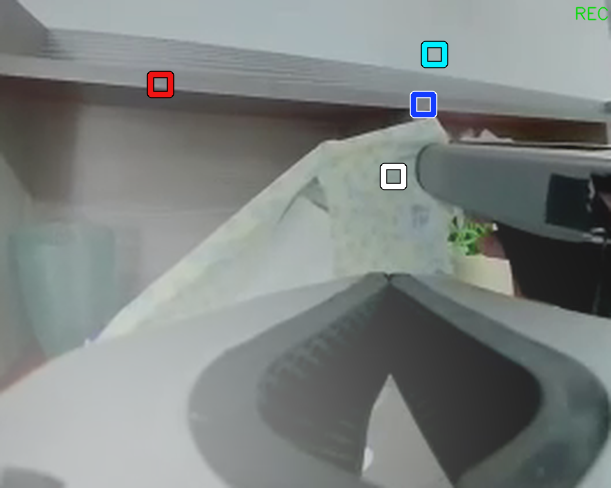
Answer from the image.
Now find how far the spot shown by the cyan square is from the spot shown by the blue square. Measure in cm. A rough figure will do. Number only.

20

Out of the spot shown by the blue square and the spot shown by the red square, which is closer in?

spot shown by the red square

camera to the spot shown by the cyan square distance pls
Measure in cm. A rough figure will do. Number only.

36

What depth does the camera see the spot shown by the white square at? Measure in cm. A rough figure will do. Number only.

15

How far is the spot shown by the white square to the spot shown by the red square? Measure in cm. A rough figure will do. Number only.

14

